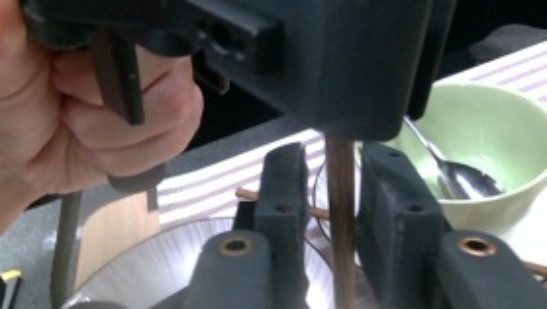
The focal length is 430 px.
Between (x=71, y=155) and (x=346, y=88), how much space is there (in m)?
0.156

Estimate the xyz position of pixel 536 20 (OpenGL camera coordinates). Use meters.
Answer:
(0.958, 0.489, -1.490)

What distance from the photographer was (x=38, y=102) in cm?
15.5

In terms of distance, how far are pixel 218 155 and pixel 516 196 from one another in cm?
122.0

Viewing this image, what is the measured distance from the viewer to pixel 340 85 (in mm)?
71

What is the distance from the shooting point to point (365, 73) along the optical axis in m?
0.069

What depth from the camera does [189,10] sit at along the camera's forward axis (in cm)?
8.4

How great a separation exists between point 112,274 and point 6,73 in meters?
0.186

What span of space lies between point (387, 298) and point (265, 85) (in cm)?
4.5

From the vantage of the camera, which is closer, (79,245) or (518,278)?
(518,278)

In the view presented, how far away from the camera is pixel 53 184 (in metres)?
0.200

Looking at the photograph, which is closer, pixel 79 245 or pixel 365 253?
pixel 365 253

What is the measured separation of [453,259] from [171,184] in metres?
0.370

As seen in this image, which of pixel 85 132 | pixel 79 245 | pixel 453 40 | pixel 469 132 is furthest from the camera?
pixel 453 40

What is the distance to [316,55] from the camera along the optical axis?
7.0 cm

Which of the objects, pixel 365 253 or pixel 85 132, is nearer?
pixel 365 253

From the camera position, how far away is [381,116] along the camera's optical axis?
0.238ft

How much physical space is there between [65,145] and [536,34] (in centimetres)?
171.1

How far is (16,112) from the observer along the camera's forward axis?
0.154 m

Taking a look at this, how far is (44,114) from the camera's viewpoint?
162 mm

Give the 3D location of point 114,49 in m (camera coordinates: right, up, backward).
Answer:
(-0.042, 0.028, -0.116)

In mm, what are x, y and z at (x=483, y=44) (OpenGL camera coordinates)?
(806, 425, -1585)

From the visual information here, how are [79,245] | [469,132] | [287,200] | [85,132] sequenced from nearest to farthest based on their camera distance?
[287,200] → [85,132] → [469,132] → [79,245]
